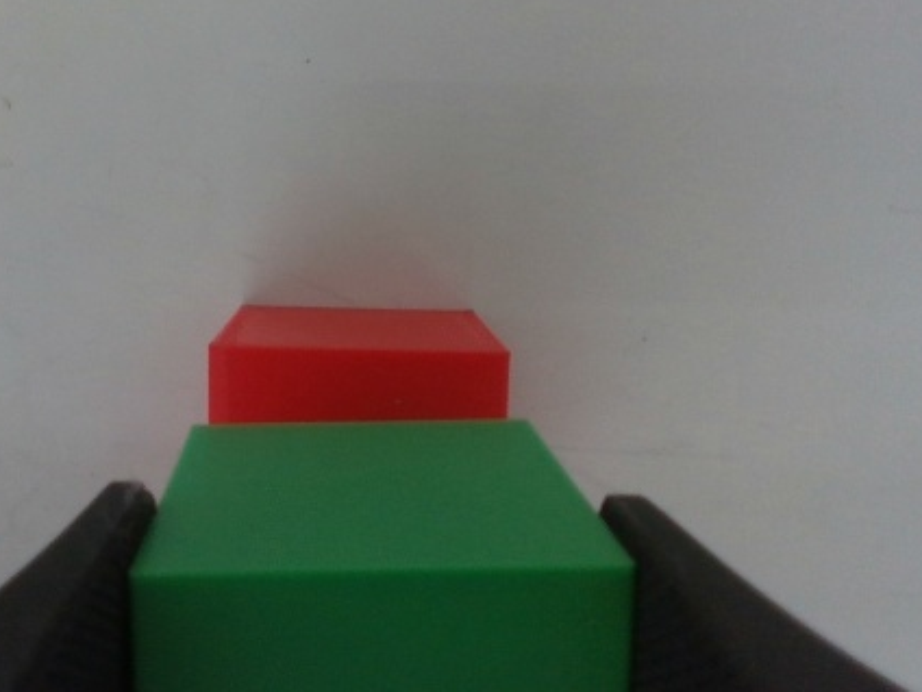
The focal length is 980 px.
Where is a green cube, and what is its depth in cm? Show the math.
Location: (388, 558)
Edge pixels: (138, 555), (627, 555)
Apparent size = 627 - 138 = 489 px
True size ~ 5.2 cm
Distance = focal length * true size / apparent size = 980 * 5.2 / 489 = 10.4 cm
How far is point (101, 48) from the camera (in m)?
0.202
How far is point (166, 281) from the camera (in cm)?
20.8
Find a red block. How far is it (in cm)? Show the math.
Location: (309, 364)
Edge pixels: (209, 363), (507, 363)
Apparent size = 507 - 209 = 298 px
True size ~ 5.6 cm
Distance = focal length * true size / apparent size = 980 * 5.6 / 298 = 18.4 cm
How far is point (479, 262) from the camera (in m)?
0.206
